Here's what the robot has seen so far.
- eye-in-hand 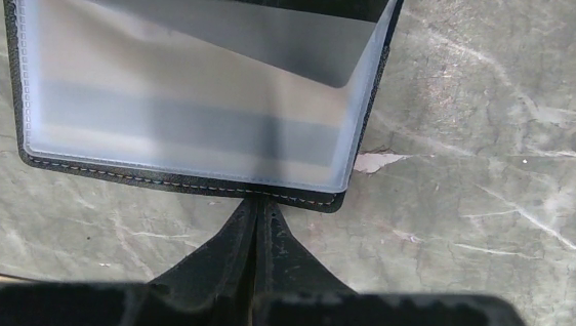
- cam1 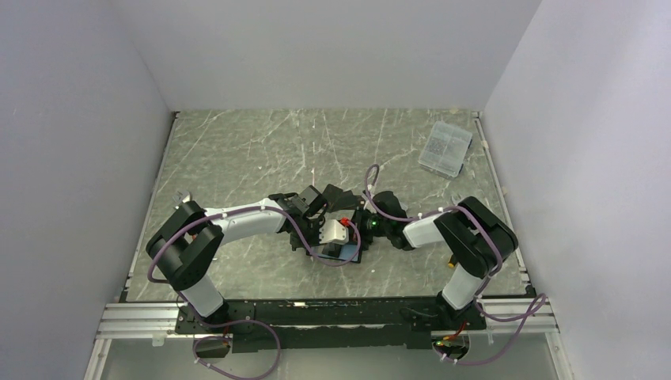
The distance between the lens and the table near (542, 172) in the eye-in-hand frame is 14.3 cm.
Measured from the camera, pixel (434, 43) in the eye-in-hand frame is 12.2 cm away.
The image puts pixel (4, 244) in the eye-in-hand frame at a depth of 16.3 cm.
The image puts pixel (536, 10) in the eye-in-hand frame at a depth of 11.7 cm.
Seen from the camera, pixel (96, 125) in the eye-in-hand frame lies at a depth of 12.6 cm.
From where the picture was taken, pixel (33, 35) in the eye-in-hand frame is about 11.5 cm away.
